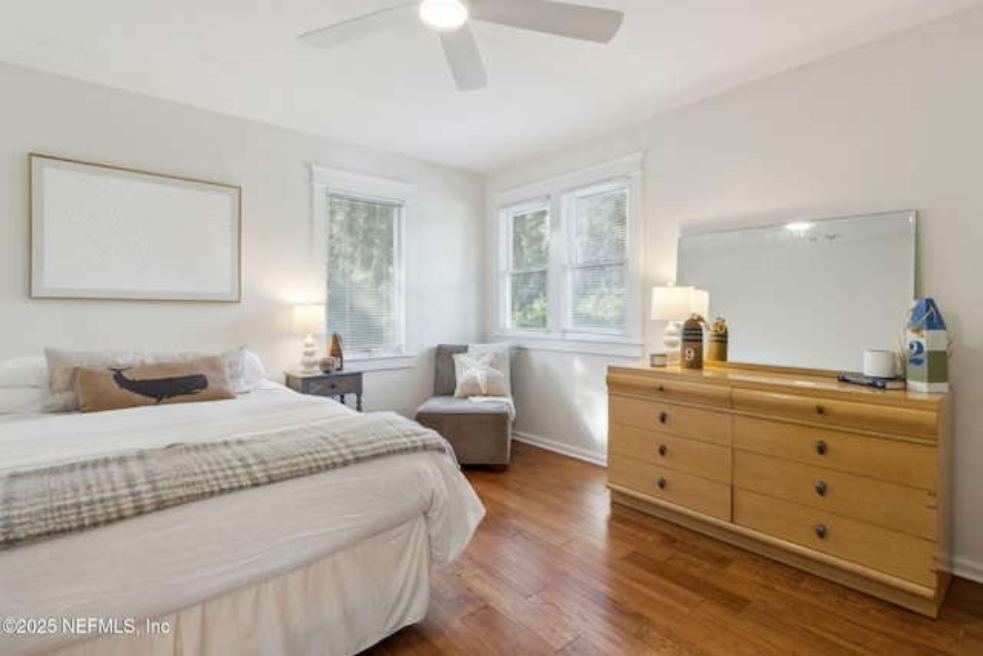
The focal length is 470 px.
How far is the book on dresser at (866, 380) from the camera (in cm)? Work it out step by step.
Edges: (836, 377), (905, 385)
True span ≈ 31.9 cm
Span in the image = sqrt((905 - 836)^2 + (385 - 377)^2) = 69 px
Distance = focal length * true span / span in the image = 470 * 31.9 / 69 = 217.3 cm
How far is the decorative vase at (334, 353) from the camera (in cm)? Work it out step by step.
Edges: (333, 331), (337, 370)
True span ≈ 30.1 cm
Span in the image = sqrt((337 - 333)^2 + (370 - 331)^2) = 39 px
Distance = focal length * true span / span in the image = 470 * 30.1 / 39 = 362.7 cm
